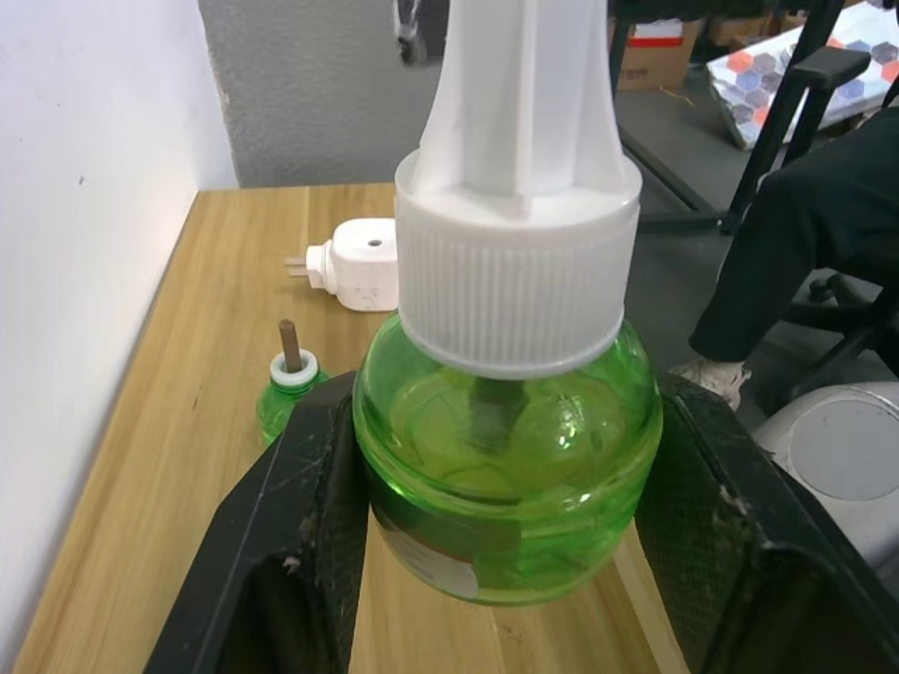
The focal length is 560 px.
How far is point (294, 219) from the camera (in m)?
0.462
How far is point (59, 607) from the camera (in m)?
0.216
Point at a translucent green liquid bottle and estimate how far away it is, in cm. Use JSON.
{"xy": [535, 506], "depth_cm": 6.4}
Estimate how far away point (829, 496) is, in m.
0.296
